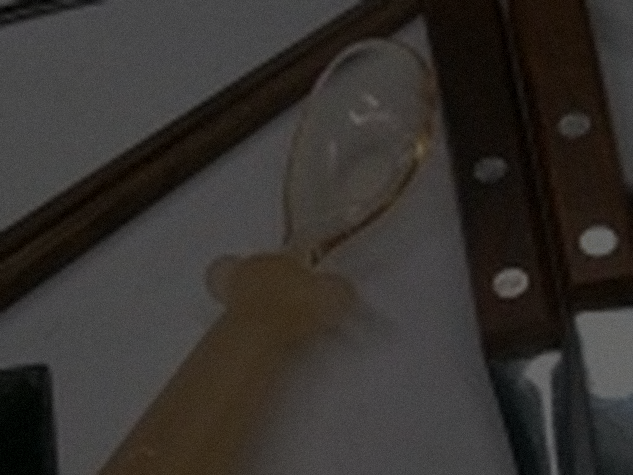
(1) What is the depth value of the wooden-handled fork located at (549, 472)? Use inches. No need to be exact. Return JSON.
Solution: {"value_in": 6}
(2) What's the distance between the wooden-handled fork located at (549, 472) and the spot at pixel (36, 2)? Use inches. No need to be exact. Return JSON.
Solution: {"value_in": 7}
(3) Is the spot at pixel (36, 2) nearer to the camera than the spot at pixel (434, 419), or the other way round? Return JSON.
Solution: {"value": "spot at pixel (434, 419)"}
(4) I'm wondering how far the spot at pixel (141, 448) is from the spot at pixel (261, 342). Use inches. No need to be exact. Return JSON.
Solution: {"value_in": 1}
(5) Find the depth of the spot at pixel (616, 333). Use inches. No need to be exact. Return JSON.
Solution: {"value_in": 6}
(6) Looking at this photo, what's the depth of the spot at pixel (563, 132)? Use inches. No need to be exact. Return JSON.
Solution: {"value_in": 7}
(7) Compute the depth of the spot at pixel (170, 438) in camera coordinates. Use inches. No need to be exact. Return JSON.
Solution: {"value_in": 6}
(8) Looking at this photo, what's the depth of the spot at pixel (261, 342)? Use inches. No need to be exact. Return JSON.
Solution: {"value_in": 7}
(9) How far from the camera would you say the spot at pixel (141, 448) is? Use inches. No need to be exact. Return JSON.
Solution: {"value_in": 6}
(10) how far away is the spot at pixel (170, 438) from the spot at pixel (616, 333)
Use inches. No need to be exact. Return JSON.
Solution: {"value_in": 3}
